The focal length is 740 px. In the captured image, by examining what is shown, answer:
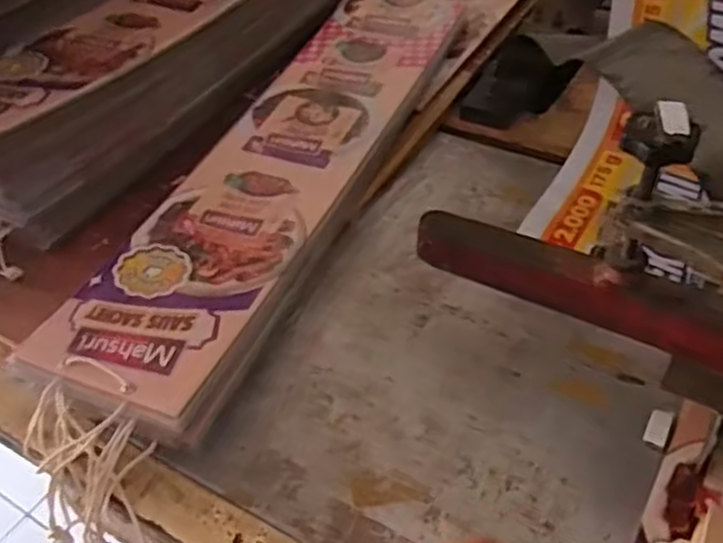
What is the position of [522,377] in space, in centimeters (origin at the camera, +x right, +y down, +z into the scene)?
(10.6, 7.1, 49.5)

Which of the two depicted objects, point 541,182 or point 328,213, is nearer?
point 328,213

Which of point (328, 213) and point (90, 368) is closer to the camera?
point (90, 368)

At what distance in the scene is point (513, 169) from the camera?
0.660 metres

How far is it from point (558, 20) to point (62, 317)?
1.895 feet

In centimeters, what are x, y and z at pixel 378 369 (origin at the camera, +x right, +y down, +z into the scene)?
(1.1, 6.7, 50.1)

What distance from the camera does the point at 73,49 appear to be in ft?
2.068

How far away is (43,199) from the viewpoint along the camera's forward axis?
0.563 metres

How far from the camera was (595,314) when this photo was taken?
444mm

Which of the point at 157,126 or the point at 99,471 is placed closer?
the point at 99,471

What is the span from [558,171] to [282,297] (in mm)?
284

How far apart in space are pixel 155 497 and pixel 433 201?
1.066 ft

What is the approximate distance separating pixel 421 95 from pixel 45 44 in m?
0.337

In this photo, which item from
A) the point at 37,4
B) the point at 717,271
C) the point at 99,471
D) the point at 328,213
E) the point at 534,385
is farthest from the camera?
the point at 37,4

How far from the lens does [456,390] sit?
0.488 m

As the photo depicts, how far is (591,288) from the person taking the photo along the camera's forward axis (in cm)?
43.9

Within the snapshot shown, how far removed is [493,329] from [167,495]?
245mm

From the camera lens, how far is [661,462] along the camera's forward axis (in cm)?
44.1

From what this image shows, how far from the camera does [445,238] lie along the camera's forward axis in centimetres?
48.6

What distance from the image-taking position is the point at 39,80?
0.589 metres

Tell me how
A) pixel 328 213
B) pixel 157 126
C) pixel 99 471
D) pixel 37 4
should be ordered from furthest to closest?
pixel 37 4 → pixel 157 126 → pixel 328 213 → pixel 99 471

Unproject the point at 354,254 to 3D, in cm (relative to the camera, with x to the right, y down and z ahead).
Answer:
(-0.6, -1.3, 58.6)

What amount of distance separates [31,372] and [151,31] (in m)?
0.338
